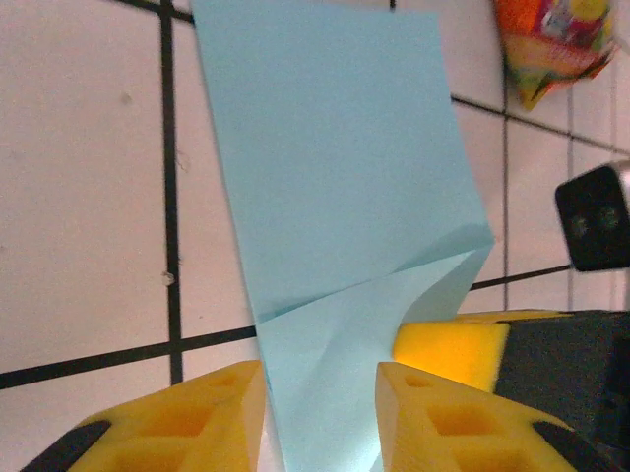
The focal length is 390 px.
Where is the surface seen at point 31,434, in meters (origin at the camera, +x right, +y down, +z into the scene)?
(-0.070, 0.049, 0.096)

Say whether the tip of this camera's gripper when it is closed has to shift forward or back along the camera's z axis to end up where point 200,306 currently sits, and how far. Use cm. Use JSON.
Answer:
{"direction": "forward", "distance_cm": 2.8}

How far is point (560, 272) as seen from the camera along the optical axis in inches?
11.32

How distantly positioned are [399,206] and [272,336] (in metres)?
0.083

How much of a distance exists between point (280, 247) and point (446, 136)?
0.113 m

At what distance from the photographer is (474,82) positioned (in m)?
0.213

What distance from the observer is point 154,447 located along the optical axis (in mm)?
58

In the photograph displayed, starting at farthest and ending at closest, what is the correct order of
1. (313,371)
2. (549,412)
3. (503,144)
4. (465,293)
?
(503,144) → (465,293) → (313,371) → (549,412)

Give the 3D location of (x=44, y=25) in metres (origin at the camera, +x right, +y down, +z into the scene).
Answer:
(-0.067, -0.053, 0.096)

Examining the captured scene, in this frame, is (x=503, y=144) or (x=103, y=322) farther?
(x=503, y=144)

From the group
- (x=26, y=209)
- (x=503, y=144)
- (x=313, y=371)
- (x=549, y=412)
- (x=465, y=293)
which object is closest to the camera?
(x=26, y=209)

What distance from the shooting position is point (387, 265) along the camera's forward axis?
0.173 m

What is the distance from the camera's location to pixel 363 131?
16.3 centimetres

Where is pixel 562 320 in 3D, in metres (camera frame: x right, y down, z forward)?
(0.079, 0.026, 0.122)

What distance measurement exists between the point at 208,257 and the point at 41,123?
0.056 metres

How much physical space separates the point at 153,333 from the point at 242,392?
0.170 ft

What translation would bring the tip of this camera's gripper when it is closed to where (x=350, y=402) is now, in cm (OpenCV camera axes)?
(1.4, 3.4, 6.8)

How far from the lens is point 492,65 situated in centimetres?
22.4

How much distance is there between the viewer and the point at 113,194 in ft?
0.350

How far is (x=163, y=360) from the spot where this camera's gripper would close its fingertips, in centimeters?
5.1

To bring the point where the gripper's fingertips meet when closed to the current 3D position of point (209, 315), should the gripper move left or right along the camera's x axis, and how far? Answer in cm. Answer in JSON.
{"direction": "left", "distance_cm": 3.4}

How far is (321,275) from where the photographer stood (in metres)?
0.151

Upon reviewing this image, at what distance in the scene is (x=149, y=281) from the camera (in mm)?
113

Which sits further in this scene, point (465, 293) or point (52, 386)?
point (465, 293)

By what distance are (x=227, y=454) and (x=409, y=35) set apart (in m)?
0.184

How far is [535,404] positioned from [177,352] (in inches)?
4.36
